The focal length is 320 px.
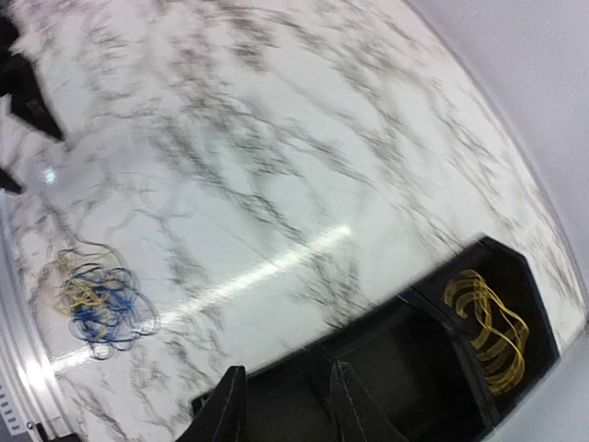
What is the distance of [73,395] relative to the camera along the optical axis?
0.259 m

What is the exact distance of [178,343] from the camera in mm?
290

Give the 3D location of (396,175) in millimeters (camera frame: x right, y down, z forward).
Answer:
(130, -51, 361)

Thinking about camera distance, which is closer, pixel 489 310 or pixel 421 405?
pixel 421 405

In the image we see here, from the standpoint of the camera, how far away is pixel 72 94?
1.146 feet

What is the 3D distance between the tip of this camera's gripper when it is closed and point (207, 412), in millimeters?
34

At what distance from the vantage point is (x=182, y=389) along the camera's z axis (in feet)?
0.915

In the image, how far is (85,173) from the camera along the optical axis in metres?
0.324

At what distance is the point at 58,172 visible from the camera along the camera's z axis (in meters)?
0.321

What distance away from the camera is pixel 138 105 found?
352 millimetres

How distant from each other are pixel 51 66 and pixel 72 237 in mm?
287

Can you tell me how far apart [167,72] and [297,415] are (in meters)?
0.437

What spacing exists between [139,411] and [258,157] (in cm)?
30.7

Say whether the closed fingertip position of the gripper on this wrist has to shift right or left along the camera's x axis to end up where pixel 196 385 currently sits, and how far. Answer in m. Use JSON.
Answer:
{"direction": "left", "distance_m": 0.092}

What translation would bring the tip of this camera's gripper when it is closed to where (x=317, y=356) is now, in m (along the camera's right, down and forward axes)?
(0.026, 0.070, 0.168)

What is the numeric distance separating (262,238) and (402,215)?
0.161 m

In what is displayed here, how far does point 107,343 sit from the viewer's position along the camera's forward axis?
0.281m

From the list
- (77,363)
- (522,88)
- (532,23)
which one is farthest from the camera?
(522,88)

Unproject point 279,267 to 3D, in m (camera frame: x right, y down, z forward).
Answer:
(-0.008, 0.050, 0.321)

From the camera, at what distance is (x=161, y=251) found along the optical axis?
312mm

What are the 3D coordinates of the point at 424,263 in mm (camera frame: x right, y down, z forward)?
(157, 52, 336)

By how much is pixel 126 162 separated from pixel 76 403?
28.5 centimetres

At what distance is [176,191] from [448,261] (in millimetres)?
306

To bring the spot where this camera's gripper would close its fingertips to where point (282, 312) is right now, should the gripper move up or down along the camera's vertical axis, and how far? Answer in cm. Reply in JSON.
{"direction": "down", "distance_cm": 4.2}

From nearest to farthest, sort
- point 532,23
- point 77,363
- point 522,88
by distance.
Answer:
point 77,363 < point 532,23 < point 522,88

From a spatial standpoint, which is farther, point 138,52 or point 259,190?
point 138,52
